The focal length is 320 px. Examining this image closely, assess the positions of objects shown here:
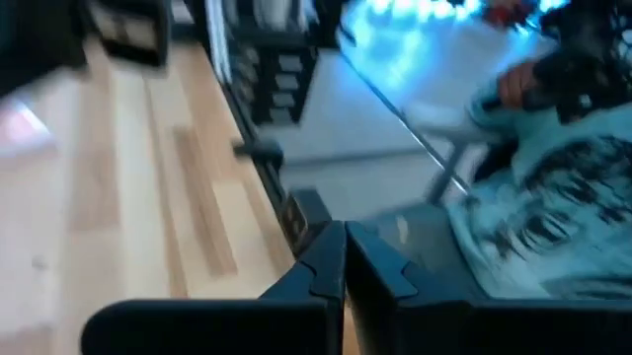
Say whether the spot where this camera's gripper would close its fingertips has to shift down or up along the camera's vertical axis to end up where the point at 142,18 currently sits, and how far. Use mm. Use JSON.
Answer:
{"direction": "up", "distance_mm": 97}

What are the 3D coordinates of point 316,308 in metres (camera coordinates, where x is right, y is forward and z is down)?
(0.000, 0.034, 0.014)

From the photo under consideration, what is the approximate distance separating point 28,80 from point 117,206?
7.07 inches

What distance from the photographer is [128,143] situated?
0.356 metres

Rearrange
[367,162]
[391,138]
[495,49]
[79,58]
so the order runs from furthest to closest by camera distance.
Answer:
[495,49] → [391,138] → [367,162] → [79,58]

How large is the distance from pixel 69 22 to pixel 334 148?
1789 millimetres

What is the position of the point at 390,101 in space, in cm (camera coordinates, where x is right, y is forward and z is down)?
(56.9, 250.8, -62.4)

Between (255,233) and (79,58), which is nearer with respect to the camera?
(79,58)

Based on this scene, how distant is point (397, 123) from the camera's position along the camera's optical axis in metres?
2.308

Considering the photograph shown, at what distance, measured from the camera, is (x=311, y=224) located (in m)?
0.274

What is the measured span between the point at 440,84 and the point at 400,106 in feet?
2.740

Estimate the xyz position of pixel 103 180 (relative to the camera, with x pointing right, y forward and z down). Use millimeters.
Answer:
(-212, 313, 0)

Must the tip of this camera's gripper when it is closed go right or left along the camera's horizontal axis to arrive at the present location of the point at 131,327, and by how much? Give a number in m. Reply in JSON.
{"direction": "left", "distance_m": 0.031}

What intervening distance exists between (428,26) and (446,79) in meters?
1.545

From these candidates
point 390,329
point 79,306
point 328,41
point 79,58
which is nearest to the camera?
point 390,329

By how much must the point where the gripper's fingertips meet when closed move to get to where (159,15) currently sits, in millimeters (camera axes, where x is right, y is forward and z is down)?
(-84, 39, -97)

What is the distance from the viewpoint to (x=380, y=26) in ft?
12.474

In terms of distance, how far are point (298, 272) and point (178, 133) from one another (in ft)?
1.210

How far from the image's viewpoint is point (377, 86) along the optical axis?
264.3 centimetres

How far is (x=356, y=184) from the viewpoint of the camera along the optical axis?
5.671 feet

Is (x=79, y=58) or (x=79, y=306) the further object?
(x=79, y=306)

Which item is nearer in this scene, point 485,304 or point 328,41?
point 485,304

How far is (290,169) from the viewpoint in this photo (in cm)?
168.1

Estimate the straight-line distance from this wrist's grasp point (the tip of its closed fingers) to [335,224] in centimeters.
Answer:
1.0

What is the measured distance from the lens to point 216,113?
435 mm

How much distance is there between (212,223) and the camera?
31.0 centimetres

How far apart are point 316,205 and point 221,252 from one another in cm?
9.6
